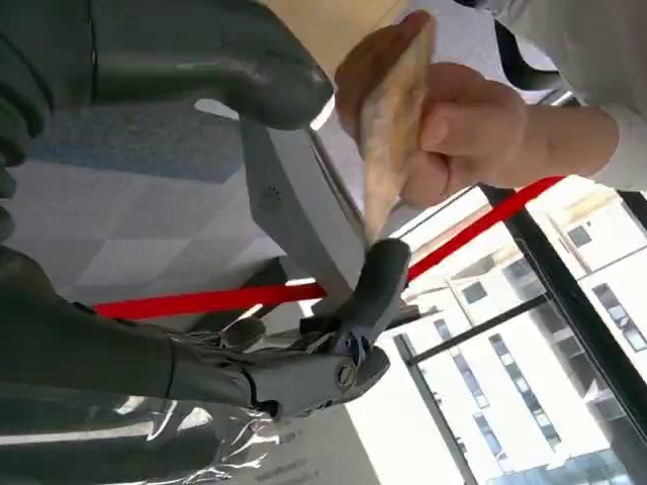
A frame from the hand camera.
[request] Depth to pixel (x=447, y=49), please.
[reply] Looks like 2.12 meters.
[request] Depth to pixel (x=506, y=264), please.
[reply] Looks like 3.46 meters.
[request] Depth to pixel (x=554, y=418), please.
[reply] Looks like 3.21 meters.
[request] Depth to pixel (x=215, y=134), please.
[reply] Looks like 1.79 meters.
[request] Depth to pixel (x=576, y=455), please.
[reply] Looks like 3.11 meters.
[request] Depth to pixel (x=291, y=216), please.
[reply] Looks like 1.33 meters.
